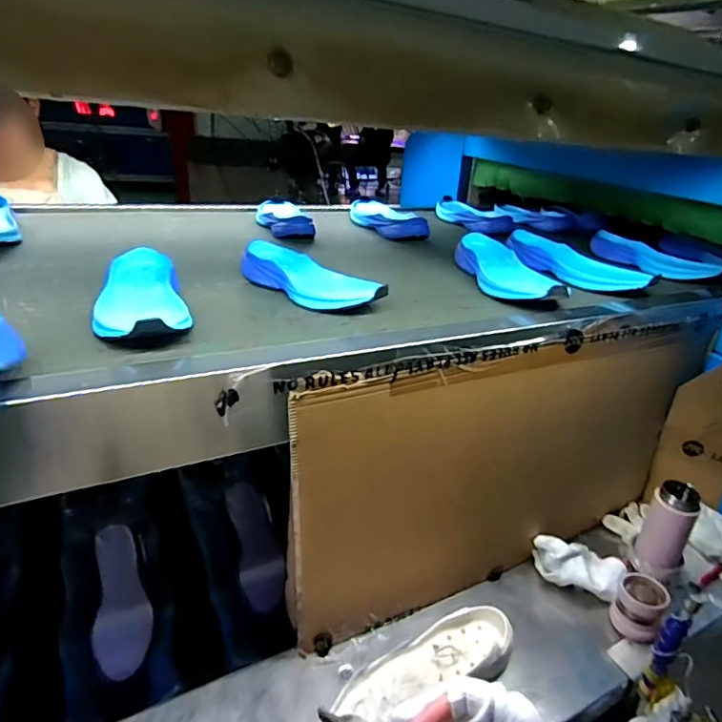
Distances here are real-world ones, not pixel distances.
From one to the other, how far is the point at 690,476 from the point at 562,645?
1.368 ft

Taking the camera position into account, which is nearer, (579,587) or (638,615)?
(638,615)

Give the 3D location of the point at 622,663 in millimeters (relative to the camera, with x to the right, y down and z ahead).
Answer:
(364, 420, 720)

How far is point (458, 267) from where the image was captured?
91.7 cm

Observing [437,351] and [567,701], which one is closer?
[437,351]

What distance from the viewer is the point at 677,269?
1.00 metres

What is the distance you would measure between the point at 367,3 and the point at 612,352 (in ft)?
1.96

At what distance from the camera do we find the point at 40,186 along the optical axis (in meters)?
1.45

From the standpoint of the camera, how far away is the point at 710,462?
90.6 centimetres

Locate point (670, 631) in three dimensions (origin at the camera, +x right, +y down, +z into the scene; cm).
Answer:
(37.7, 32.9, 62.3)

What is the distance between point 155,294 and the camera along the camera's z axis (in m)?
0.60

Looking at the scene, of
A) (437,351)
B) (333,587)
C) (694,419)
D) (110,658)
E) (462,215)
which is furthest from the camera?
(462,215)

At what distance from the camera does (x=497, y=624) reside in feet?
2.37

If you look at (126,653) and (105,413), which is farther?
(105,413)

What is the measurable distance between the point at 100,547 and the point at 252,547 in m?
0.22

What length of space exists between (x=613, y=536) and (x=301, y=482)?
657 mm

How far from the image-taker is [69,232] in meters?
0.92

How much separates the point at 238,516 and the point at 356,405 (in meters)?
0.45

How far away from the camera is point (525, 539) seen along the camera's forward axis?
2.807 feet

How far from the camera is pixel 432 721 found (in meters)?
0.35

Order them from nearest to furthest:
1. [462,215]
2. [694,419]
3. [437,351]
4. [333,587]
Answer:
[437,351] → [333,587] → [694,419] → [462,215]

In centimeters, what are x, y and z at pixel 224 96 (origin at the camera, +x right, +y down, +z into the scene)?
(-7.8, -15.4, 31.5)

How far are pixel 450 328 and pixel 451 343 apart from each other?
38 mm
